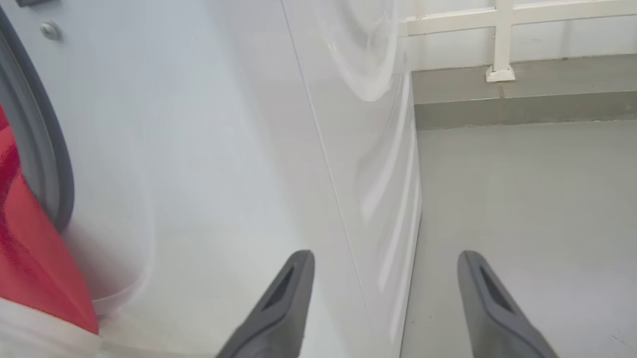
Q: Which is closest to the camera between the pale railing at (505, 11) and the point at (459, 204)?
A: The point at (459, 204).
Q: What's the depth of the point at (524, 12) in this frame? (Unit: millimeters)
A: 807 millimeters.
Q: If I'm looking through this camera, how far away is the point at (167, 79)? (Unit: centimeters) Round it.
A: 16 centimeters.
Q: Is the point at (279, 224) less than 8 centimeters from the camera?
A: No.
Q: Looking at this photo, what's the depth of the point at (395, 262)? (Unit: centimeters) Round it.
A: 41 centimeters.
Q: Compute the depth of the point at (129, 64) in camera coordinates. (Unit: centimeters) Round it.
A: 16 centimeters.
